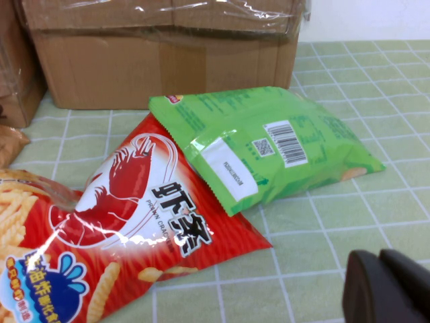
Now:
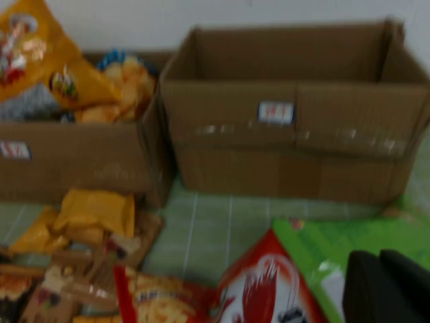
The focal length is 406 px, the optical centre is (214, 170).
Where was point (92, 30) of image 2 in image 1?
out of view
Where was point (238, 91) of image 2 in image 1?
out of view
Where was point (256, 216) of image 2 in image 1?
hidden
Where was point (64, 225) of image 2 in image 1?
out of view
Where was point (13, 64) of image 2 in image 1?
out of view
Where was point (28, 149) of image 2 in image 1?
out of view
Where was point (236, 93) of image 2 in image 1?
out of view
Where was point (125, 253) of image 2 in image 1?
out of view
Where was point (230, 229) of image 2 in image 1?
[109, 140]
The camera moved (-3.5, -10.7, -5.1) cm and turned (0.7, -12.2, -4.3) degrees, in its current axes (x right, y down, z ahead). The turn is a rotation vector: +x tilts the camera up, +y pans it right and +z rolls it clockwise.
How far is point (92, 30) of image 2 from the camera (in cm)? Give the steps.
Match in image 1: out of view, so can't triangulate
Depth ≈ 63.9 cm
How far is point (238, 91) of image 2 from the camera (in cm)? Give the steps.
Match in image 1: out of view, so can't triangulate
Depth ≈ 42.6 cm
